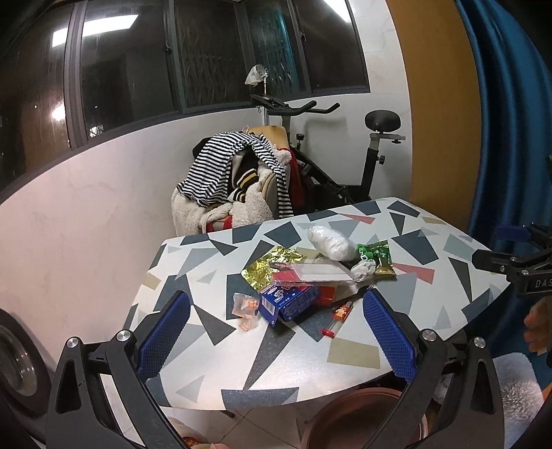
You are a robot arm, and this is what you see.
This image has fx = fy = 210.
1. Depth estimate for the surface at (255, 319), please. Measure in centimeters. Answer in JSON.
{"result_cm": 38}
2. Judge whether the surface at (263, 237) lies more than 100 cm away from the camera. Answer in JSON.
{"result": false}
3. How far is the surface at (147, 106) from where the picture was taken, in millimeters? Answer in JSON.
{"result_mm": 1015}
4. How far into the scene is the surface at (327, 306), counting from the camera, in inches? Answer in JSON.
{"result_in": 15}
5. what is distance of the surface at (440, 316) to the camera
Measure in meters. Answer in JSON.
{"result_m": 0.28}
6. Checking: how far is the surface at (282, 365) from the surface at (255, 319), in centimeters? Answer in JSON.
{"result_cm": 11}
